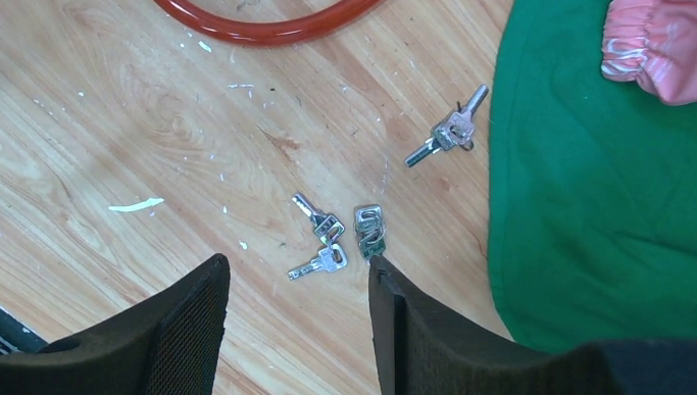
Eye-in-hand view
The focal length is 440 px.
* **the surface at (633, 310) distance from lens:** 311 mm
* **distance the surface at (43, 343) to the surface at (30, 211):** 94 mm
* **depth at the surface at (30, 211):** 256 mm
* **the surface at (375, 204) depth:** 297 mm
* **the surface at (376, 18) camera range:** 275 mm
* **the surface at (149, 78) z-depth:** 256 mm
* **camera depth of the surface at (43, 343):** 280 mm
